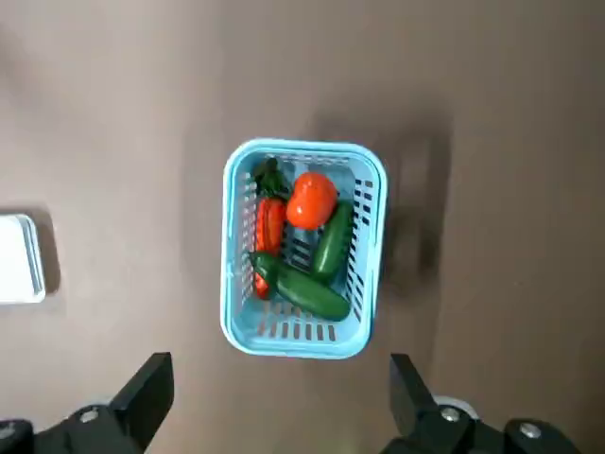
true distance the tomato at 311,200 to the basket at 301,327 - 186mm
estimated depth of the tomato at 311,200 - 518mm
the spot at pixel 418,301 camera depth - 627mm
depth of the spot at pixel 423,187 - 596mm
